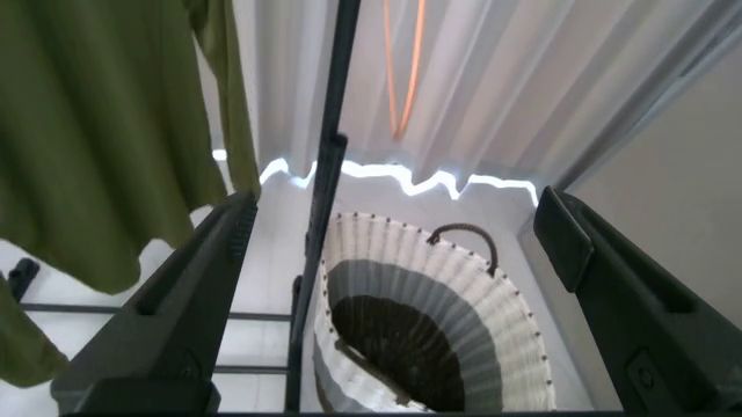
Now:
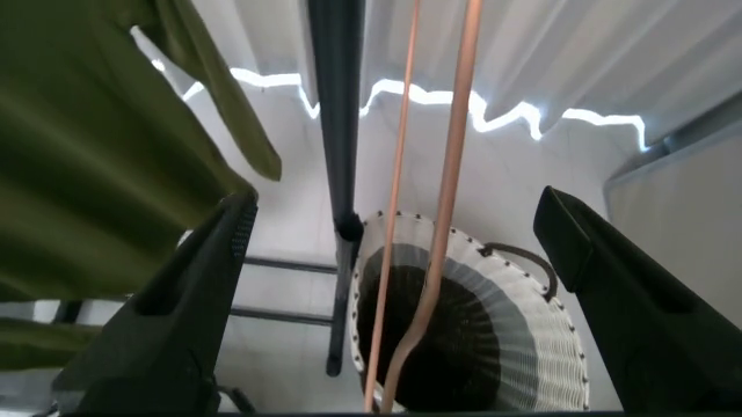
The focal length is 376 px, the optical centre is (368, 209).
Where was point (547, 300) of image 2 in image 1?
[492, 275]
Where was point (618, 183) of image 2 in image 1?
[526, 230]
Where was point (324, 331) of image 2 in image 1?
[279, 381]
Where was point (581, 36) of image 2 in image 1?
[474, 109]
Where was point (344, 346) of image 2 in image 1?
[303, 391]
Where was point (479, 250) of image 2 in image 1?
[428, 240]
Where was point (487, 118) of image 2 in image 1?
[414, 182]
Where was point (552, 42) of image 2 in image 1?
[455, 114]
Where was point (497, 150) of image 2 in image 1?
[425, 209]
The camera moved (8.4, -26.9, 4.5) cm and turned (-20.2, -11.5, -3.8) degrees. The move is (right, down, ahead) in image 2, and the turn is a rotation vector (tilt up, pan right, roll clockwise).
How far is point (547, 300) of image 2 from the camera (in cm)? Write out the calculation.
Same point in image 1: (492, 275)
Lens distortion: small
Corrected for the turn = (492, 275) rotated by (20.2, 11.5, 3.8) degrees = (582, 152)
Shift in y = 152 - 300 = -148 px
Pixels from centre = 152 - 209 = -57 px
Depth = (focal length * move down - pixels from centre * move ahead) / shift = (376 * (-26.9) - (-57) * 4.5) / (-148) = (-10114.4 - (-256.5)) / (-148) = -9857.9 / (-148) = 66.6 cm
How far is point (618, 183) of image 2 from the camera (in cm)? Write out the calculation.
Same point in image 1: (526, 230)
Lens distortion: small
Corrected for the turn = (526, 230) rotated by (20.2, 11.5, 3.8) degrees = (637, 103)
Shift in y = 103 - 183 = -80 px
Pixels from centre = 103 - 209 = -106 px
Depth = (focal length * move down - pixels from centre * move ahead) / shift = (376 * (-26.9) - (-106) * 4.5) / (-80) = (-10114.4 - (-477)) / (-80) = -9637.4 / (-80) = 120.5 cm
